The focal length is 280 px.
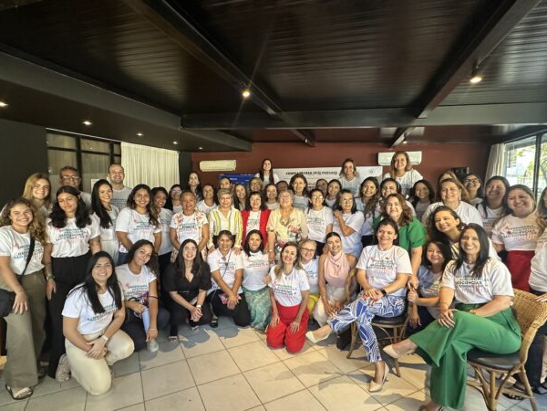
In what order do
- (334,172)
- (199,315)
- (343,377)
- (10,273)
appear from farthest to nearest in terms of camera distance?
(334,172), (199,315), (343,377), (10,273)

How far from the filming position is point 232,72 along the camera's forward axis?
2663mm

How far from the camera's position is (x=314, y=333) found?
114 inches

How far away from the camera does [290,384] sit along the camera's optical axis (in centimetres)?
240

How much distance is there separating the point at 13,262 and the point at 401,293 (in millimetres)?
3392

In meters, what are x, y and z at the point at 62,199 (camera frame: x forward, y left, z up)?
(2.36, 1.92, 0.05)

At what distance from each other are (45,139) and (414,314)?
5614 millimetres

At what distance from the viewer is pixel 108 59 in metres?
2.48

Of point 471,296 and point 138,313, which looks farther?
point 138,313

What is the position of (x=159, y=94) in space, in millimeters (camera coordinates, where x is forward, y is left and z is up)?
(3597, 1555, 1491)

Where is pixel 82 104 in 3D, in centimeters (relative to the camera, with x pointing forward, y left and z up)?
(294, 216, 113)

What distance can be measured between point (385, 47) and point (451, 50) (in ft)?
1.93

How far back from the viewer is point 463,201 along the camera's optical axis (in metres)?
3.21

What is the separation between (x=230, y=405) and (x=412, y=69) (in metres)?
3.50

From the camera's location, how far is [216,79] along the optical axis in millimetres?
3080

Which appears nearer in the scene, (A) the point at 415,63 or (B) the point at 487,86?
(A) the point at 415,63

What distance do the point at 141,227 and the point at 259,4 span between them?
8.01 feet

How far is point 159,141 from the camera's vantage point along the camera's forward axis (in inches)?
233

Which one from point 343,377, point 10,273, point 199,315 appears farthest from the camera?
point 199,315

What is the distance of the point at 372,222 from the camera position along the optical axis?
345cm

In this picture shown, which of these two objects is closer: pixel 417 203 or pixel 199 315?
pixel 199 315

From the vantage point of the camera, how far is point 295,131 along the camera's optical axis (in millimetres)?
5473

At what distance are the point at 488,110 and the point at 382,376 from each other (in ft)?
13.0
